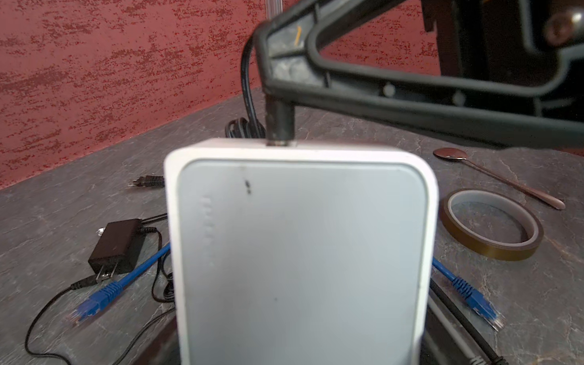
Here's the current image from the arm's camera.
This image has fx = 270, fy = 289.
quick q: the point at 2,26 farther from cam than the point at 117,20? Return a boolean.
False
closer to camera: the point at 296,23 or the point at 92,85?
The point at 296,23
For this image, is the camera closer to the point at 113,94 or not, when compared with the point at 515,204? Return a boolean.
False
Looking at this photo, what's the depth of the point at 76,223?
Approx. 0.343 m
What is the Euclidean distance between the point at 113,94 and the point at 515,204?
Approx. 0.647 m
